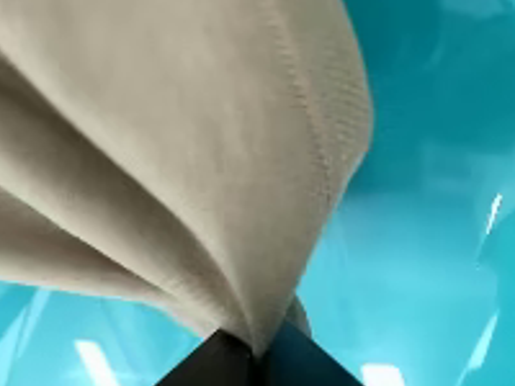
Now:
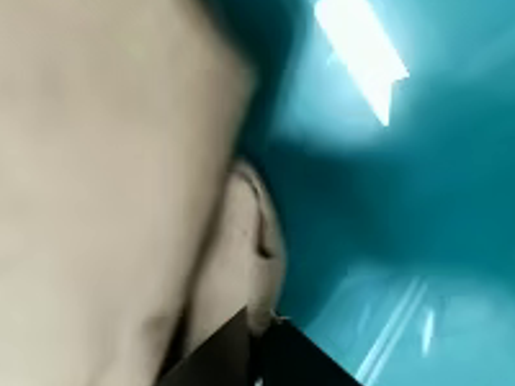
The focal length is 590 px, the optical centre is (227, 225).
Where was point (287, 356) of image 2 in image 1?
on the gripper
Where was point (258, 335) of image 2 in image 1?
on the gripper
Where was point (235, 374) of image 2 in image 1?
on the gripper
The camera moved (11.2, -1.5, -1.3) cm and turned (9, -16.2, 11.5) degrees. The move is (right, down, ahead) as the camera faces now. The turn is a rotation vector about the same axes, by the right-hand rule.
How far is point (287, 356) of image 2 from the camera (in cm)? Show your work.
Match in image 1: it moves with the camera, so can't triangulate
Depth by eye ≈ 15.3 cm
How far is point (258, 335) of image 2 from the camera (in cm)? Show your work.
Match in image 1: it moves with the camera, so can't triangulate
Depth by eye ≈ 17.1 cm
